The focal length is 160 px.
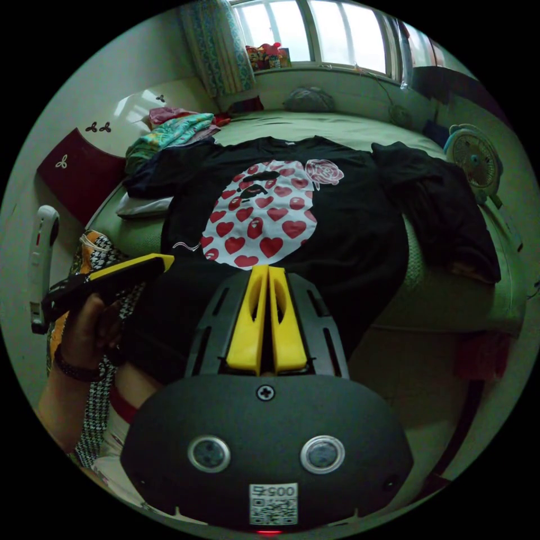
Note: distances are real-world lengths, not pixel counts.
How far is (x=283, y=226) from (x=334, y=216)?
3.72 inches

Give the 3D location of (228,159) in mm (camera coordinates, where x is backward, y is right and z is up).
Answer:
(-425, -139, 377)

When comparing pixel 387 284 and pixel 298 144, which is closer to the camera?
pixel 387 284

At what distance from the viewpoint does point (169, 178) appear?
370 mm

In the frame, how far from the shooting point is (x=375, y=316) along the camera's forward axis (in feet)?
0.709

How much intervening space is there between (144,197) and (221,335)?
57.0 cm

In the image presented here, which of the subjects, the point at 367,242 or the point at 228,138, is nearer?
the point at 367,242

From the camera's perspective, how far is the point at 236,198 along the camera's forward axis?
339 mm

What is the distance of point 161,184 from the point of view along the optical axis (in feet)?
1.192

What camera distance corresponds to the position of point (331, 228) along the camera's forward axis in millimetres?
247

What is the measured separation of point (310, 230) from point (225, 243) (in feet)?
0.529

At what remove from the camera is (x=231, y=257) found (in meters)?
0.280

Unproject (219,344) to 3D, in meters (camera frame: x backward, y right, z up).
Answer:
(-0.065, -0.023, -0.031)

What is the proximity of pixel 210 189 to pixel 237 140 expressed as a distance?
1.410 feet

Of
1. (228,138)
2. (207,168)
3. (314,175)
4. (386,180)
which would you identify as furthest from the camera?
(228,138)

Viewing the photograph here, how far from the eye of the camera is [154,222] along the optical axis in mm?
373

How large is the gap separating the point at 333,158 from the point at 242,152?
0.300 m

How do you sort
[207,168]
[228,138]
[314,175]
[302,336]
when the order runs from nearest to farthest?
1. [302,336]
2. [314,175]
3. [207,168]
4. [228,138]

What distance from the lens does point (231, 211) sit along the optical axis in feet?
1.054

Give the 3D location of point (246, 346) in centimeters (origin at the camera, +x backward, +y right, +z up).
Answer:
(-6.5, -1.1, -3.2)

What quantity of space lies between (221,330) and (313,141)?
626 millimetres

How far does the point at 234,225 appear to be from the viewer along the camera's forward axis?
30.1 centimetres

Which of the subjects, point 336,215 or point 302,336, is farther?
point 336,215
